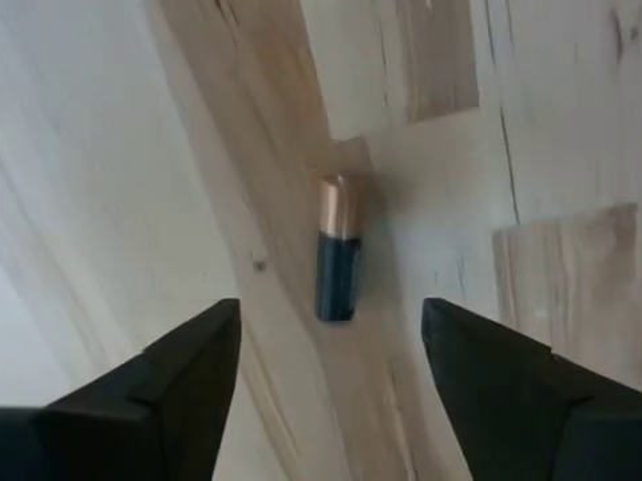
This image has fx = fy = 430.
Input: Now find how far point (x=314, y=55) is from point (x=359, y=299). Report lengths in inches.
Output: 3.3in
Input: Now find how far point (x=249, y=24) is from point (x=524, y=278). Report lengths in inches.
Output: 4.7in
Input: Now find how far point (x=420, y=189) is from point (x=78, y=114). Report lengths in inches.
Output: 4.4in
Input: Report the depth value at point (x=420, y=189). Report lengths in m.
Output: 0.140m
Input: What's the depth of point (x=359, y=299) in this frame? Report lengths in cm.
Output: 15.7cm
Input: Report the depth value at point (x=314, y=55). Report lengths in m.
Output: 0.124m
